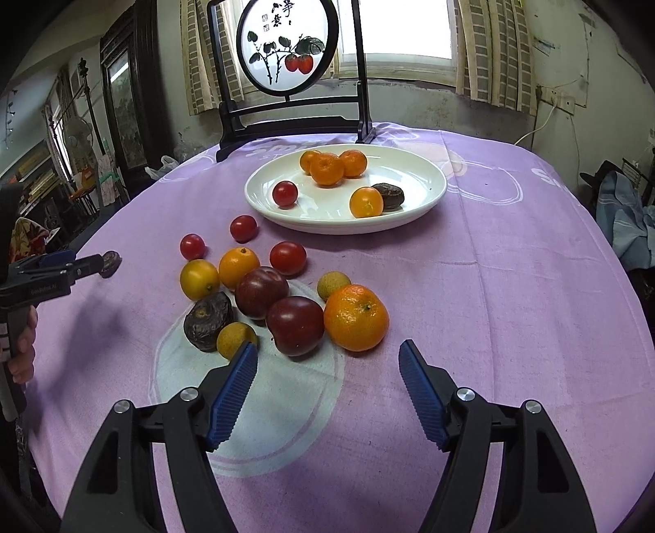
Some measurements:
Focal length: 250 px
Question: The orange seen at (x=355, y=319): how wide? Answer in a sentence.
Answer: Edge to edge, the orange seen at (x=355, y=319) spans 3.8 centimetres.

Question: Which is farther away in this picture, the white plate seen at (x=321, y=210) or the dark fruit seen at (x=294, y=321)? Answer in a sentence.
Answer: Seen from the camera, of the white plate seen at (x=321, y=210) and the dark fruit seen at (x=294, y=321) the further one is the white plate.

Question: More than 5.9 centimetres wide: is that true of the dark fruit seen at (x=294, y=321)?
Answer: no

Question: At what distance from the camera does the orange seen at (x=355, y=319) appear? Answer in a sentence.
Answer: From where the picture was taken, the orange seen at (x=355, y=319) is about 14.8 centimetres away.

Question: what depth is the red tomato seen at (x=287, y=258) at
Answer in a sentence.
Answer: Relative to the camera, the red tomato seen at (x=287, y=258) sits at a depth of 20.9 centimetres.

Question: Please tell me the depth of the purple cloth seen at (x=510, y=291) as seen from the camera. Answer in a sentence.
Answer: The purple cloth seen at (x=510, y=291) lies at roughly 18.1 centimetres from the camera.

